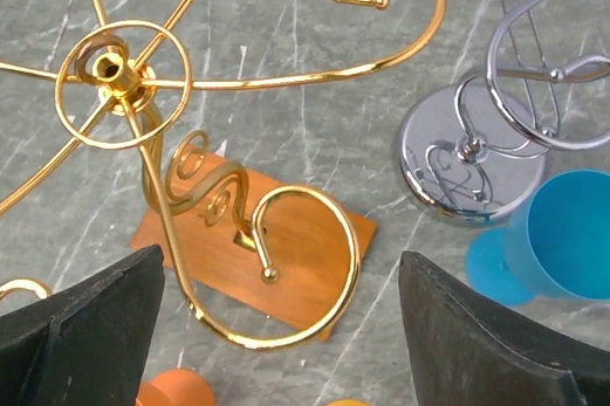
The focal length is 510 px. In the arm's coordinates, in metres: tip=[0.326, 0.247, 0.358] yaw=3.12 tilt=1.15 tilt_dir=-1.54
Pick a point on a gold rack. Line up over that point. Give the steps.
Gold rack: at (121, 76)
Spot straight below the gripper: (338, 313)
Gap right in the image: about -0.062 m
Gap up in the image: about 0.071 m
Image right, in the arm's axes = (cos(yaw), sin(yaw)) = (cos(3.12), sin(3.12)) = (-1.000, 0.022)
Image up, in the arm's axes = (-sin(yaw), cos(yaw)) = (-0.022, -1.000)
Move = gap right * image right + gap up * image up = -0.062 * (-1.000, 0.022) + 0.071 * (-0.022, -1.000) = (0.060, -0.072) m
New position = tip + move = (0.326, 0.247) + (0.060, -0.072) = (0.386, 0.175) m
Length of the move = sqrt(0.060^2 + (-0.072)^2) = 0.094 m
Lined up before the move (within 0.02 m)? 0.094 >= 0.02, so no
